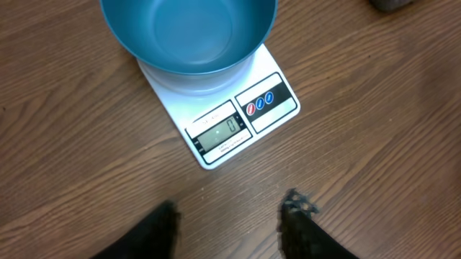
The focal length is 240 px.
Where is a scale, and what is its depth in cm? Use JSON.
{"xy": [227, 106], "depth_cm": 29.0}
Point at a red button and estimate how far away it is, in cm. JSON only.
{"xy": [250, 108], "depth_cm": 29.6}
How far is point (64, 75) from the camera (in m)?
0.294
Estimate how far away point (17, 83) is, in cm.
28.7
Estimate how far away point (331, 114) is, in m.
0.328
